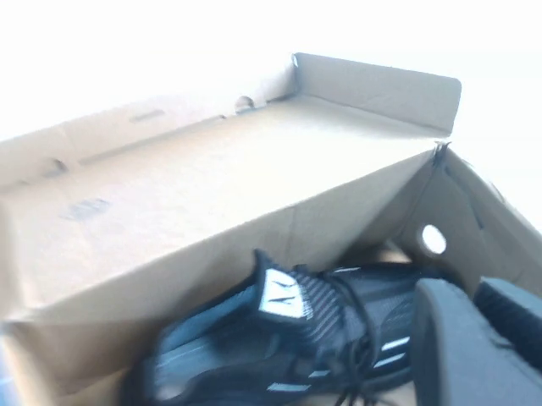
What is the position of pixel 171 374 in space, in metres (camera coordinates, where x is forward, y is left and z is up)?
(0.323, 0.060, -0.100)

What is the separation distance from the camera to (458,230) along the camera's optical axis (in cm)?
38.8

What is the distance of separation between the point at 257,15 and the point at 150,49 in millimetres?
101

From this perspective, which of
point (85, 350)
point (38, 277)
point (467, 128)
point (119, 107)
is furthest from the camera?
point (467, 128)

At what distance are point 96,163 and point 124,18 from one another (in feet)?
0.403

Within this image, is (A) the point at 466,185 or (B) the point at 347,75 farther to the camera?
(B) the point at 347,75

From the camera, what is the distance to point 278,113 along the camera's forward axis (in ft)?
1.575

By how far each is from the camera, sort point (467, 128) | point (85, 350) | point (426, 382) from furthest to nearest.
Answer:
1. point (467, 128)
2. point (85, 350)
3. point (426, 382)

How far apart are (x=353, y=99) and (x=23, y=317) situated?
0.313 meters

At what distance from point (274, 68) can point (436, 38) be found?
0.864ft

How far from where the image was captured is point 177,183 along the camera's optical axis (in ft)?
1.223

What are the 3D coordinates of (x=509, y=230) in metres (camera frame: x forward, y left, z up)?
(0.341, -0.159, -0.010)

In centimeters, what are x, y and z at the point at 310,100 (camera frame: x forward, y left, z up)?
(49.8, -4.1, 11.1)

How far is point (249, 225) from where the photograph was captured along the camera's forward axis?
31.3 cm

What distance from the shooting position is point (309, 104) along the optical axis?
488 millimetres

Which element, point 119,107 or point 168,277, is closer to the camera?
point 168,277

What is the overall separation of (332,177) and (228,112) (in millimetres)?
189

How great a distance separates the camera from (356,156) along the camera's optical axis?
36.4cm

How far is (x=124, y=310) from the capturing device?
0.316m

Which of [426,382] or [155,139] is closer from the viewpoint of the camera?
[426,382]

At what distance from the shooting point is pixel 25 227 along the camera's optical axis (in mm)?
351

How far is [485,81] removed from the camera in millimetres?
627

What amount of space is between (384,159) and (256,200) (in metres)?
0.095
